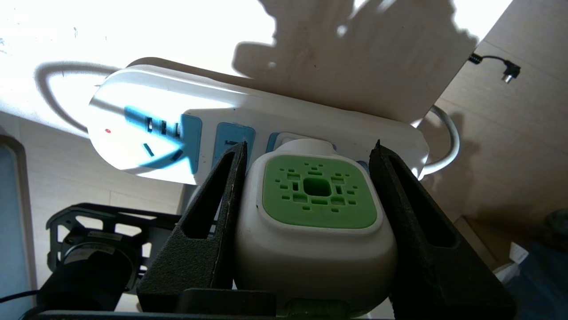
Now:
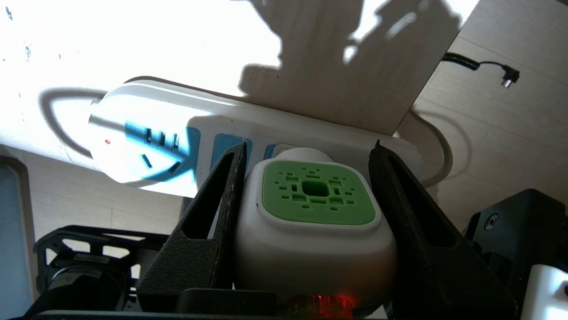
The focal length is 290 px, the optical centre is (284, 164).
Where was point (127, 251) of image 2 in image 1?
[139, 230]
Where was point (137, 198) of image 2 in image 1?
[137, 182]
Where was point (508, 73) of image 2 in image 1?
[509, 68]
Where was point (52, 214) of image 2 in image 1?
[49, 194]
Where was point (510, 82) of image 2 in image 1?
[511, 77]
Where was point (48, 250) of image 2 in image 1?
[60, 226]
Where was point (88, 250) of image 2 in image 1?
[100, 227]
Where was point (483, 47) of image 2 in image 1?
[487, 42]
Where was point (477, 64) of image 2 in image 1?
[480, 58]
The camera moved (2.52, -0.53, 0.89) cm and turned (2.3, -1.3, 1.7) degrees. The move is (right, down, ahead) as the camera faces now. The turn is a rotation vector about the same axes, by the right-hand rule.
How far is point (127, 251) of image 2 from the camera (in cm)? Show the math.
In image 1: (139, 230)
Lens distortion: small
Without the rotation = (139, 230) rotated by (-2.3, 1.3, -1.7) degrees = (148, 246)
Shift in x = 148 − 127 = 21 px
Pixels from centre = 148 − 284 = -136 px
Depth = (focal length × move right − pixels from centre × move ahead) ÷ shift = (290 × 2.52 − (-136) × 0.89) ÷ 21 = (730.8 − (-121.04)) ÷ 21 = 851.84 ÷ 21 = 40.6 cm
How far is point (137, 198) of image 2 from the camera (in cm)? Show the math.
In image 1: (137, 182)
Lens distortion: small
Without the rotation = (137, 182) rotated by (-2.3, 1.3, -1.7) degrees = (145, 198)
Shift in x = 145 − 137 = 8 px, too small to triangulate
Estimated depth ≈ 114.3 cm
